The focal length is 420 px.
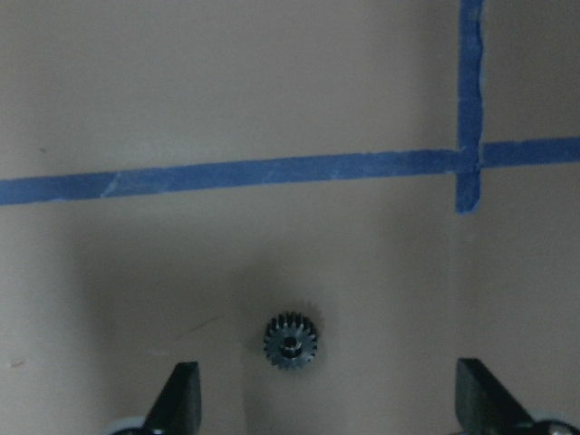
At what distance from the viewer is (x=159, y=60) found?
155mm

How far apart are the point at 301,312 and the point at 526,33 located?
0.138 m

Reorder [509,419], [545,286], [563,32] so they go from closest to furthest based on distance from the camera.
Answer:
[509,419]
[563,32]
[545,286]

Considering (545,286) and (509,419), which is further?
(545,286)

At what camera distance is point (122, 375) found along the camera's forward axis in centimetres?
18.1

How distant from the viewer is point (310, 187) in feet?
0.544

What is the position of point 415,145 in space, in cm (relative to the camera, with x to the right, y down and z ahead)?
(4.8, -2.9, 16.3)

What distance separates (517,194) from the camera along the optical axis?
168mm

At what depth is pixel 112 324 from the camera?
0.579ft

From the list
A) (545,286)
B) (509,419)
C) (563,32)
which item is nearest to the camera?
(509,419)

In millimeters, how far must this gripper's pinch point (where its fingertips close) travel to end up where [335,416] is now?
41

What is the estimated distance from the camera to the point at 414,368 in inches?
7.19

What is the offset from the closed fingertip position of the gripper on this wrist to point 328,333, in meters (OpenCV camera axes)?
(0.003, -0.009, 0.019)

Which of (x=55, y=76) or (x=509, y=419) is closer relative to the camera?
(x=509, y=419)

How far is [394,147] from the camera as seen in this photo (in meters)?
0.163

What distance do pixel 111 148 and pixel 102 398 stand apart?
0.357 feet

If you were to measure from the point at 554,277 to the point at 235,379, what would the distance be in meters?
0.142

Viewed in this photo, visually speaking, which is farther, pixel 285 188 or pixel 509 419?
pixel 285 188

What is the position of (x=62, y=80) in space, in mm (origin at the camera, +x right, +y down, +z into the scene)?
(-86, -52, 156)

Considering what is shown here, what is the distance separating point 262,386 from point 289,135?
0.108m

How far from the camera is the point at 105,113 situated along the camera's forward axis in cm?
15.9

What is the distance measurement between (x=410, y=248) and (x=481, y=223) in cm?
3.0

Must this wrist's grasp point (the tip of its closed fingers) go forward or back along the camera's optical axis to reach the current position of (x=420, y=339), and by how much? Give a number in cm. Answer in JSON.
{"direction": "forward", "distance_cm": 2.0}

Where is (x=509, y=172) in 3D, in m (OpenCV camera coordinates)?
(0.086, -0.018, 0.166)

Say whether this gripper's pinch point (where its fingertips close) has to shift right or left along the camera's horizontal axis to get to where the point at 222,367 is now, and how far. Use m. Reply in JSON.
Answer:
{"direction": "left", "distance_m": 0.043}

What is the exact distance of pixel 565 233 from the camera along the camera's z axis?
6.74 inches

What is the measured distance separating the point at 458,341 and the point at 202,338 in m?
0.109
